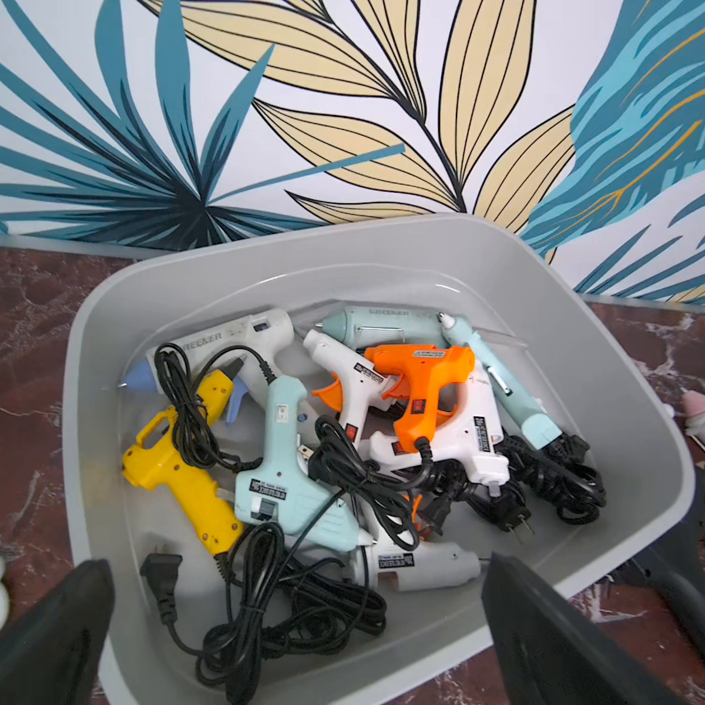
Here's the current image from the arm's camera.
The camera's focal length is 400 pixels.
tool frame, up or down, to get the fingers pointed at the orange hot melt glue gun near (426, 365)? down
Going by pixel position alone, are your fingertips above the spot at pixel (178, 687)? yes
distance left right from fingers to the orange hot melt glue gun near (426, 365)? right: 11.2 cm
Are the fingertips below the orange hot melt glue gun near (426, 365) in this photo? yes
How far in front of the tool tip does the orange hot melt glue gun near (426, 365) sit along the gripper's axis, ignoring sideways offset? roughly 23.9 cm
